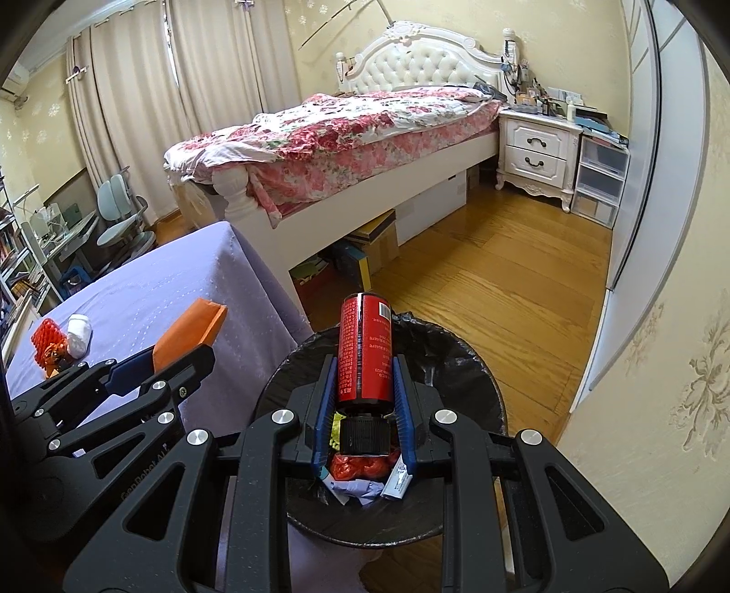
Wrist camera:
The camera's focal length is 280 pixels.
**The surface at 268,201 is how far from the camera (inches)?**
Its depth is about 25.9 in.

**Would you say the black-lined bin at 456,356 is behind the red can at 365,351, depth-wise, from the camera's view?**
Yes.

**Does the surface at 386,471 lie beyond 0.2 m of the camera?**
Yes.

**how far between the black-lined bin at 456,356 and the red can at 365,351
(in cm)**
I'd say 22.8 cm.

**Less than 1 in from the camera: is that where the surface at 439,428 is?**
No.

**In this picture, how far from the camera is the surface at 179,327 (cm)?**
It's about 14.1 cm away.

